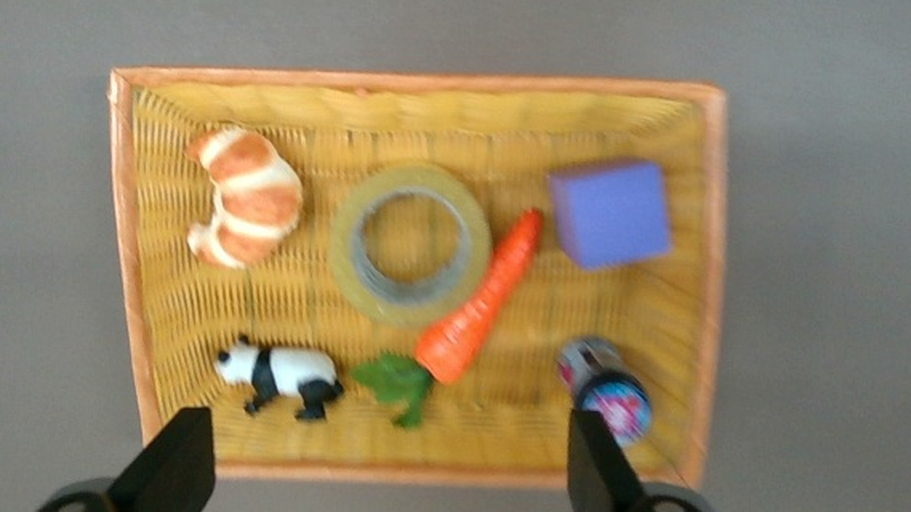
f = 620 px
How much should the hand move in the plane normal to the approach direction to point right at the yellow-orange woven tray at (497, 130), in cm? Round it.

The sideways and vertical offset from the gripper's axis to the yellow-orange woven tray at (497, 130) is 6 cm to the right and 10 cm up.

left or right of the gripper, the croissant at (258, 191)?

The side of the gripper that the croissant at (258, 191) is on is the left.

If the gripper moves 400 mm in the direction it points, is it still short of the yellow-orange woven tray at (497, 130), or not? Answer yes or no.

No

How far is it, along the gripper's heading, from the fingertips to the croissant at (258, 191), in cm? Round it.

Along the tool axis, the croissant at (258, 191) sits beyond the tool tip by 26 cm.

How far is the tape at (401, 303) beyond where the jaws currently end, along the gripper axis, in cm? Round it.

Looking down the gripper's axis, the fingertips are behind the tape at (401, 303) by 27 cm.

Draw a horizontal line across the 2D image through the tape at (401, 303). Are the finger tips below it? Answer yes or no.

Yes.

